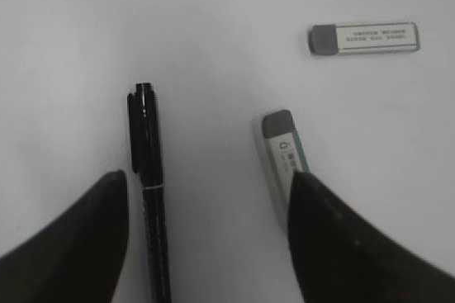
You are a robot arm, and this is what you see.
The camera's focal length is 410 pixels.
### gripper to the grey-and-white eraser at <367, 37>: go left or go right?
Right.

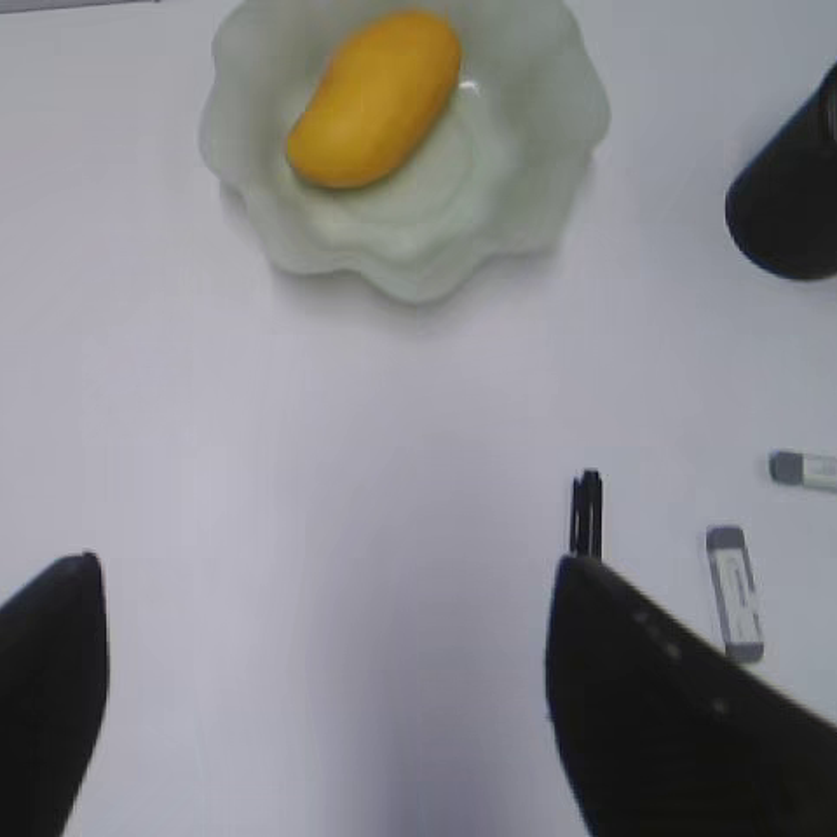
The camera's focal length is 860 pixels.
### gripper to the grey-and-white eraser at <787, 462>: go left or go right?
Right.

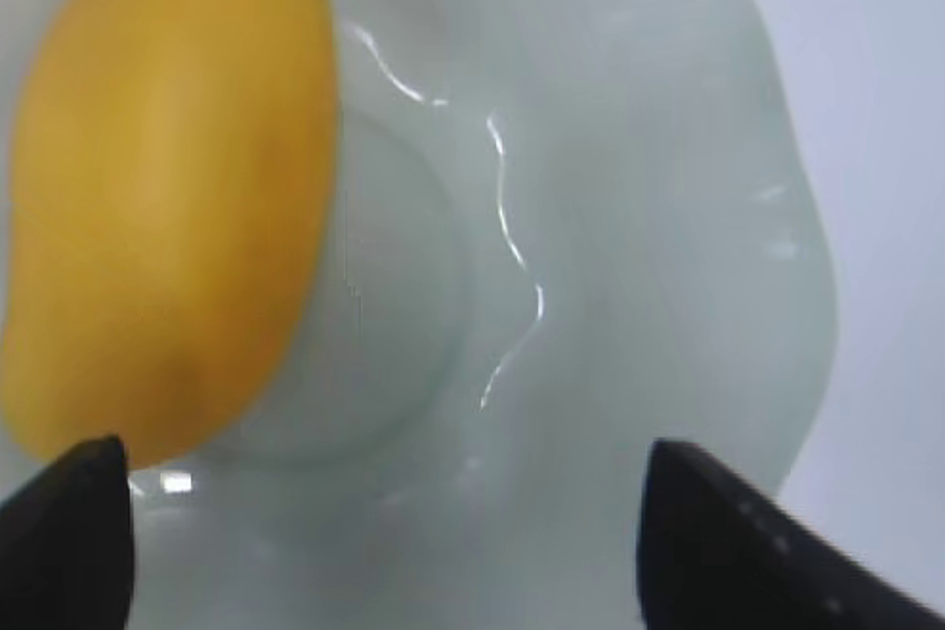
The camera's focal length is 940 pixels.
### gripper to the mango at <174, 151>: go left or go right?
Left.

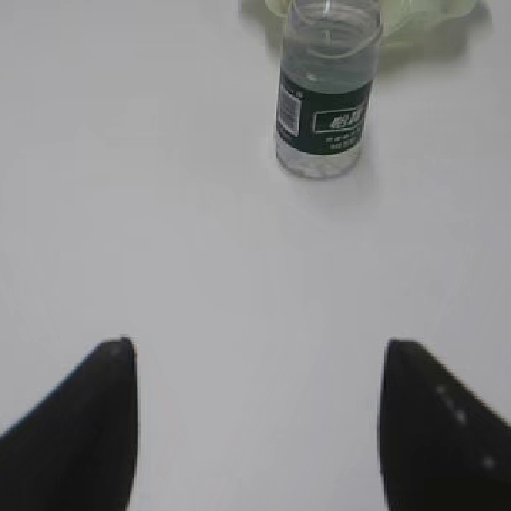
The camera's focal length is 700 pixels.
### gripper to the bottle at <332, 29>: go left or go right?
Right.

